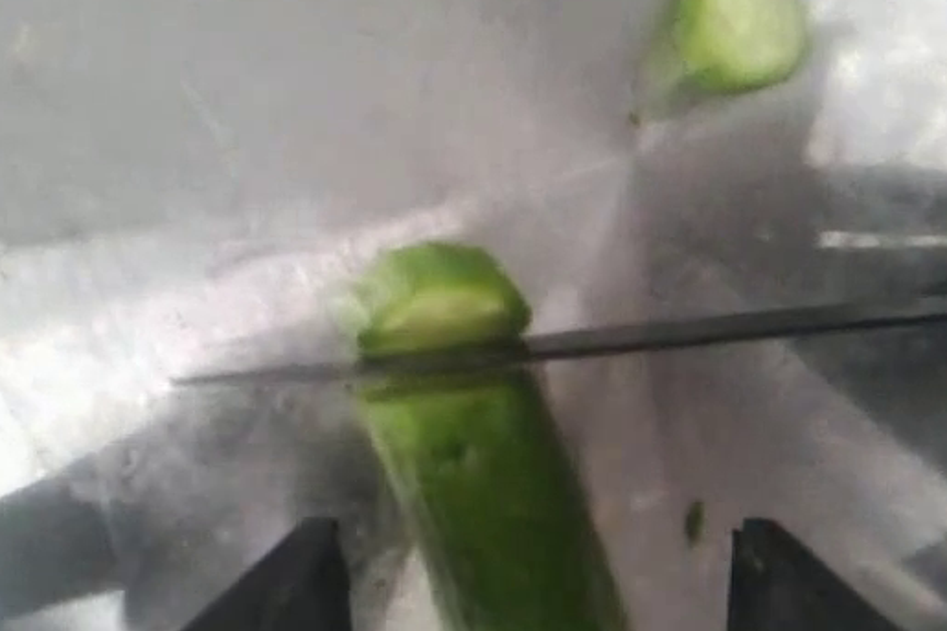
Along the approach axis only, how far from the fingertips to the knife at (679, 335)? The knife at (679, 335): 4.4 cm.
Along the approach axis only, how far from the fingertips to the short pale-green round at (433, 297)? The short pale-green round at (433, 297): 2.6 cm.
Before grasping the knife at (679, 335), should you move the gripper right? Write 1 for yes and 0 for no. 1
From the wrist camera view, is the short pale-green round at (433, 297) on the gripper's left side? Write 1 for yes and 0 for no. 1
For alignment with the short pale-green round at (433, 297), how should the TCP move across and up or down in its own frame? Shift 1.6 cm to the left and 3.2 cm up.
